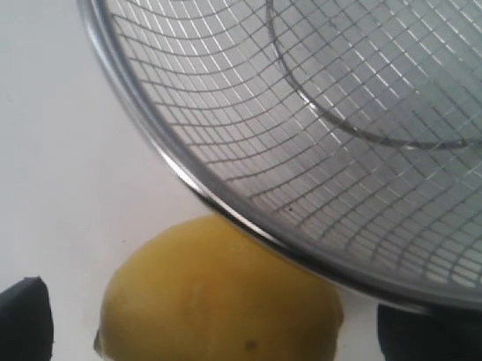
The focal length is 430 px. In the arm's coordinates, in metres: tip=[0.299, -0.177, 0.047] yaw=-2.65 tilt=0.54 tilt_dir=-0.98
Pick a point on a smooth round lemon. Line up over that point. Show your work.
Smooth round lemon: pixel (218, 332)
Going straight down, the gripper lands at: (216, 307)
Error right in the image ≈ 0.001 m
Error up in the image ≈ -0.004 m
Image right, in the arm's axes = (cos(yaw), sin(yaw)) = (cos(-2.65), sin(-2.65)) = (-0.882, -0.472)
Image up, in the arm's axes = (-sin(yaw), cos(yaw)) = (0.472, -0.882)
Move = error right × image right + error up × image up = 0.001 × (-0.882, -0.472) + (-0.004) × (0.472, -0.882) = (-0.003, 0.003) m
New position = tip + move = (0.299, -0.177) + (-0.003, 0.003) = (0.296, -0.174) m
Distance to move = √((-0.003)² + 0.003²) = 0.004 m
Already lined up (within 0.02 m)? 0.004 < 0.02, so yes
